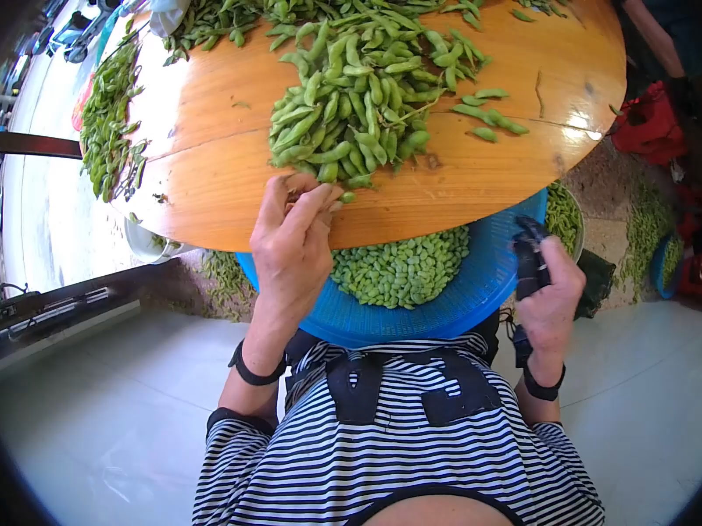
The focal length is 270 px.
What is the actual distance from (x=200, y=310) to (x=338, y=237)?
1115 millimetres

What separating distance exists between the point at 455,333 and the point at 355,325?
13.1 centimetres

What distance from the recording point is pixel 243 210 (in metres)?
0.272

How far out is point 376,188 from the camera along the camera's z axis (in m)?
0.252

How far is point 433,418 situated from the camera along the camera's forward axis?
8.43 inches

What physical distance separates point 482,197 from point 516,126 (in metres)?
0.088

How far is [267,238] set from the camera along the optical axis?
20.1cm

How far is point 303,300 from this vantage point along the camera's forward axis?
226 mm

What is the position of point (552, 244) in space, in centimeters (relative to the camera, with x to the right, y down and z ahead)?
(18.4, -1.4, 19.7)

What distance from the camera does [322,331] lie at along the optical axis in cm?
33.2

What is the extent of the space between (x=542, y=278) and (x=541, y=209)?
132 mm

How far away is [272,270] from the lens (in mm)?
206

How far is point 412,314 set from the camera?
14.71 inches

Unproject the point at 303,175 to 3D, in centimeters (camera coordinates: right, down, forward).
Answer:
(-4.2, -7.5, 22.2)

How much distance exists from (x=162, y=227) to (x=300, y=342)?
0.274 m

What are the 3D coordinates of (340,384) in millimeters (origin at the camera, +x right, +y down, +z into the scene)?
(-11, 119, 246)

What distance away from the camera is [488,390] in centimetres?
22.6

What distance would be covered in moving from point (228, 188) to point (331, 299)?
0.206 m
